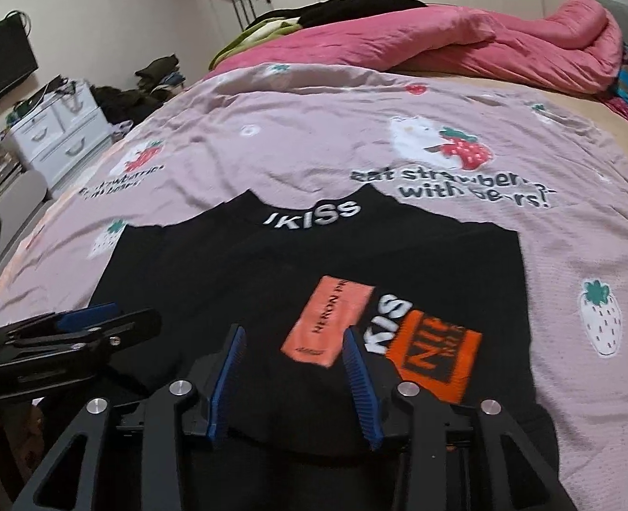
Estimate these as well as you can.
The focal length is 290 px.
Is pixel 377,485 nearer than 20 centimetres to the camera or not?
yep
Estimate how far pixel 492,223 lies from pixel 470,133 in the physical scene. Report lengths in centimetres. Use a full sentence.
The segment joining pixel 470,133 and pixel 492,223 has a length of 21.0 centimetres.
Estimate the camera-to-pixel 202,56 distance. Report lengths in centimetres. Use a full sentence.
Looking through the camera, pixel 202,56 is about 238.6 centimetres away.
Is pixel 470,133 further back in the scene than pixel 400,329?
yep
